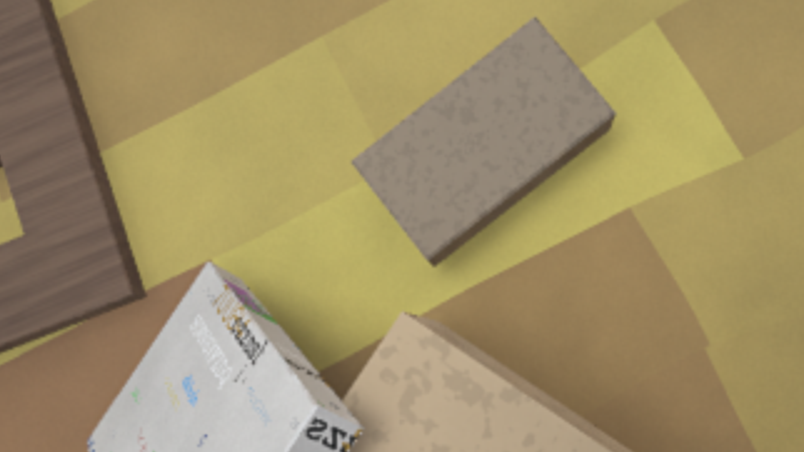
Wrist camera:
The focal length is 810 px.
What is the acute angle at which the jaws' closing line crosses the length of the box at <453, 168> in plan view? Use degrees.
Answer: 40
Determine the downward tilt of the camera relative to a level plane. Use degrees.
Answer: 78
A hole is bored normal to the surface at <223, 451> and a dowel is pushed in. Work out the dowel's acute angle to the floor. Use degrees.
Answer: 39
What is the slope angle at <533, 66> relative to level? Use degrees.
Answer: 0
